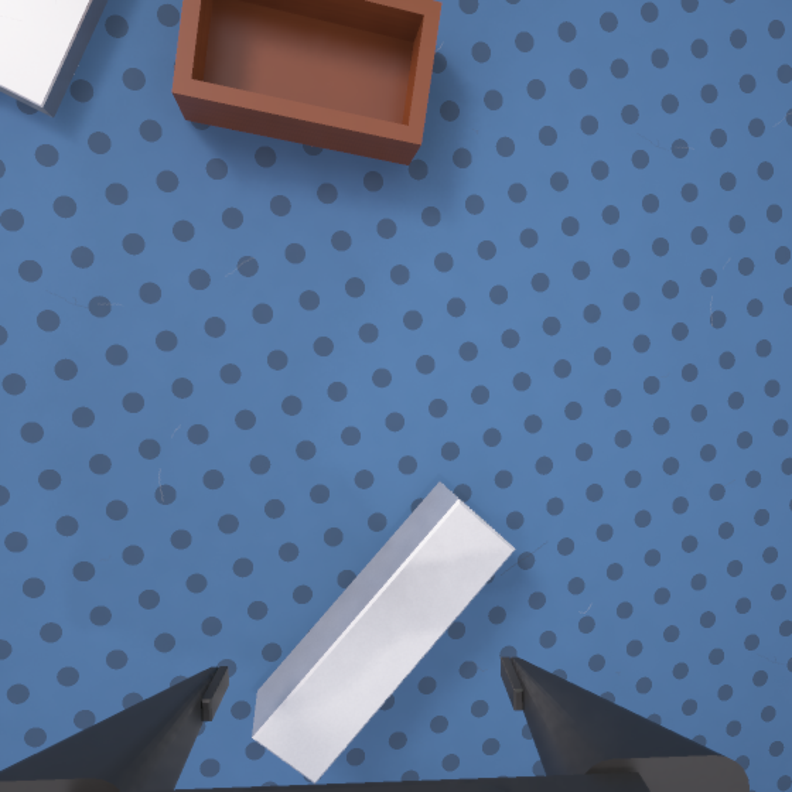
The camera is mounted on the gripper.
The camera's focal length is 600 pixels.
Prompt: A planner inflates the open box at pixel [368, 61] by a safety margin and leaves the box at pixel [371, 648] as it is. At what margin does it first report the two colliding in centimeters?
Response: 10.5 centimeters

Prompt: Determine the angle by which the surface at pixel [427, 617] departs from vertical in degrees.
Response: 90 degrees

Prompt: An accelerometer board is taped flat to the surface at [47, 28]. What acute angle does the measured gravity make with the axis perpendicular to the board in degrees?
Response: 0 degrees

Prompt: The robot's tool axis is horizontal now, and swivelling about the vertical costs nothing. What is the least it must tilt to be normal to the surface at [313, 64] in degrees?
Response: 90 degrees

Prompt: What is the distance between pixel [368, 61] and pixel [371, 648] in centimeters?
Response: 17.9 centimeters

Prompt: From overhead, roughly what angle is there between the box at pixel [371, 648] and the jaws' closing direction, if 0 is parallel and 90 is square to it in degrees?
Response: 47 degrees

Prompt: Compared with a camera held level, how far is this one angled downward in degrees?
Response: 80 degrees

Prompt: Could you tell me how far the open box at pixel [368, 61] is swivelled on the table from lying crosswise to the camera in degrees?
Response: 8 degrees

